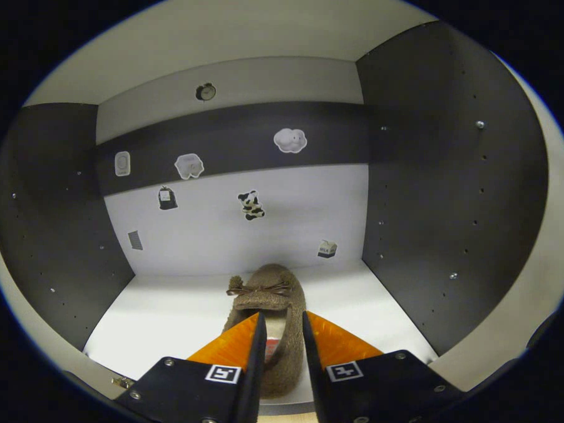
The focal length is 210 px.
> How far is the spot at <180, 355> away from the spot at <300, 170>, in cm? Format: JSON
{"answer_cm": 36}
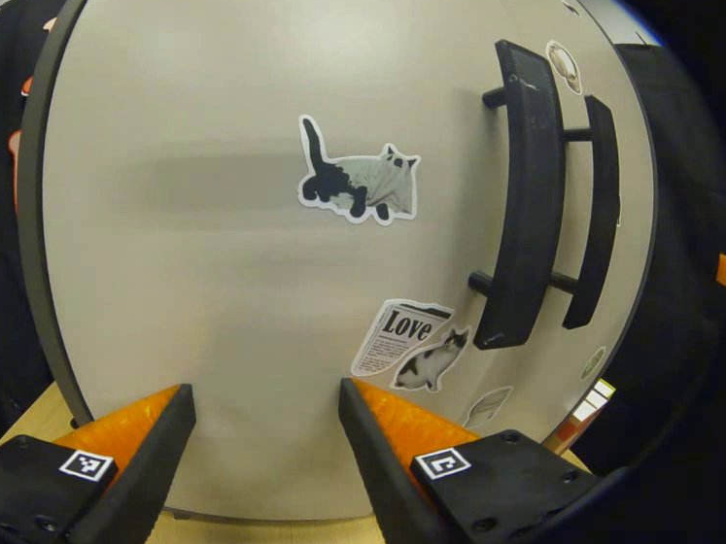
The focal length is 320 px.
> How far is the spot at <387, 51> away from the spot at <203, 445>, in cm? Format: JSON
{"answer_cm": 28}
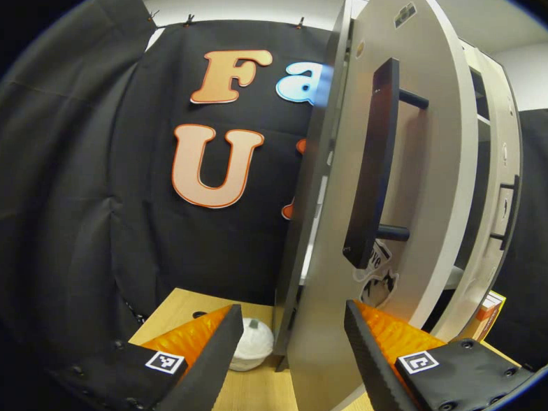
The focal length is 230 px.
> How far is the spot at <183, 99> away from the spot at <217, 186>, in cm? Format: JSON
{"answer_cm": 40}
